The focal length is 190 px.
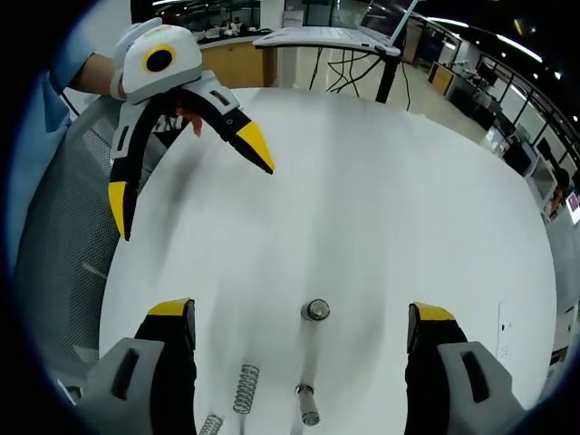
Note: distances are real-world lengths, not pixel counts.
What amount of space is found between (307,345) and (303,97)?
0.42 meters

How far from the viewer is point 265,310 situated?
15.8 centimetres

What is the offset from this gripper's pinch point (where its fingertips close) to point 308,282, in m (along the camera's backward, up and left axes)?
(-0.047, 0.005, -0.006)

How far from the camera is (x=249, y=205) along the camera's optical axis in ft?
0.69

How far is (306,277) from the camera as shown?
0.17 m

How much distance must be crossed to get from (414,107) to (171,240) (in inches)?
116.35

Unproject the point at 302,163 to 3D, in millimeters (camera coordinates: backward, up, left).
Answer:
(-243, 76, -6)

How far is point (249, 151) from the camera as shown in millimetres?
153

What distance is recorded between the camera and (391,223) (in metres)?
0.21

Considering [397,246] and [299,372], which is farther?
[397,246]

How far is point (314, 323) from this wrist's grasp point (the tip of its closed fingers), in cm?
4.2

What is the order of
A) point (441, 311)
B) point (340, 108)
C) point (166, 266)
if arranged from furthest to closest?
point (340, 108), point (166, 266), point (441, 311)

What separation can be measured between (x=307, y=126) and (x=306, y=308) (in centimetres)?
26.6

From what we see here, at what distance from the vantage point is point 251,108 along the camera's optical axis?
316mm

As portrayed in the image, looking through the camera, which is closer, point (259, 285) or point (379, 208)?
point (259, 285)

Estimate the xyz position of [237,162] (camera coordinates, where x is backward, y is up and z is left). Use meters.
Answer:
(-0.241, 0.079, 0.081)

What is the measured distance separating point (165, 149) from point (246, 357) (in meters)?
0.34

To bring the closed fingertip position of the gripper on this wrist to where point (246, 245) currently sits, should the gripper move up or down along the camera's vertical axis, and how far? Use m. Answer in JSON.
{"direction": "up", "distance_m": 0.038}

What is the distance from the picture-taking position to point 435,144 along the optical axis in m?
0.30

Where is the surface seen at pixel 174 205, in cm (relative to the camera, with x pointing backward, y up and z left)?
(-20.6, 2.1, 15.6)

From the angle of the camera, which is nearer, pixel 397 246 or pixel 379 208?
pixel 397 246

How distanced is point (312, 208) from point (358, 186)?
2.75 inches

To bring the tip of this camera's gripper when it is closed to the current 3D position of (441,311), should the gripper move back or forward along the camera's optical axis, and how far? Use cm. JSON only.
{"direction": "back", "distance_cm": 5.0}

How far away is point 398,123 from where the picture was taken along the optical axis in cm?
32.1

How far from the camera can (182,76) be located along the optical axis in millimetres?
112

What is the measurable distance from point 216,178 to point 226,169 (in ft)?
0.06

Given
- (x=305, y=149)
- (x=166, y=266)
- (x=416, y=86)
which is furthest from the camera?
(x=416, y=86)
